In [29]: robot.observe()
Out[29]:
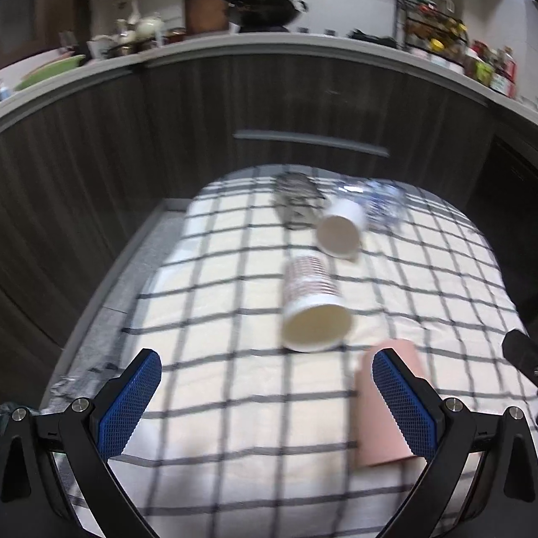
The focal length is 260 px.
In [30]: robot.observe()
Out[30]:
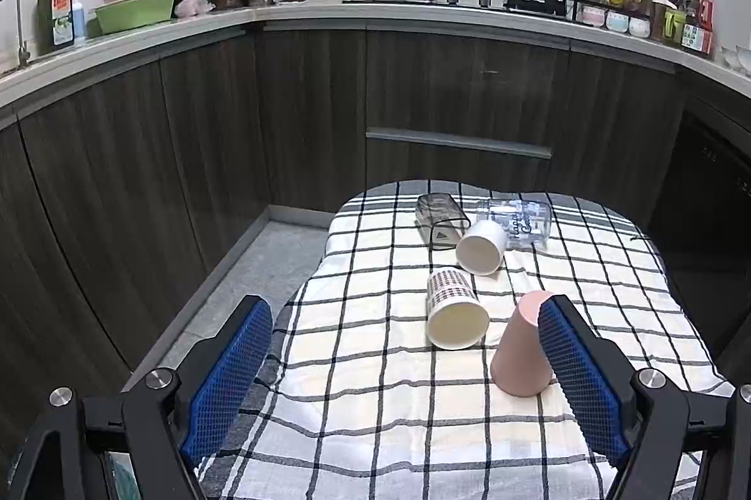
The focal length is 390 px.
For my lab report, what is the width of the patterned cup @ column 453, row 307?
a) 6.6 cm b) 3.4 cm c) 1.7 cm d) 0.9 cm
a

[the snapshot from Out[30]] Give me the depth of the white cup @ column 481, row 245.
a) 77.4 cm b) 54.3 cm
b

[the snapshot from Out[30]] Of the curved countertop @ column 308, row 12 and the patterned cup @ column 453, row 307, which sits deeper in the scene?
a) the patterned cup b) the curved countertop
b

